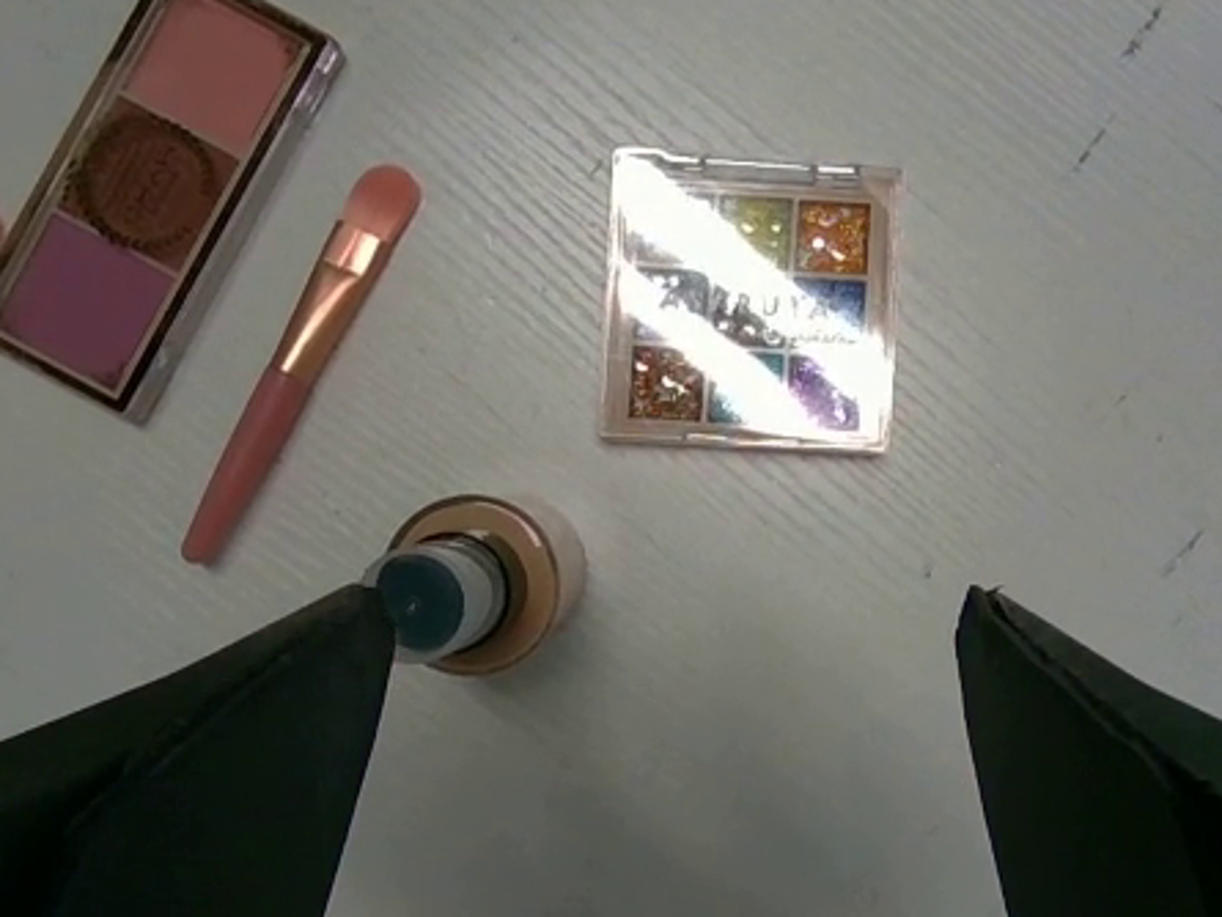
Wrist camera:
Q1. What's the minimum gripper opening that fits around the multicolour palette located at (751, 289) (inches)?
A1. 2.7 inches, roughly.

Q2. the depth at the multicolour palette located at (751, 289) (inches)?
A2. 10.5 inches or so.

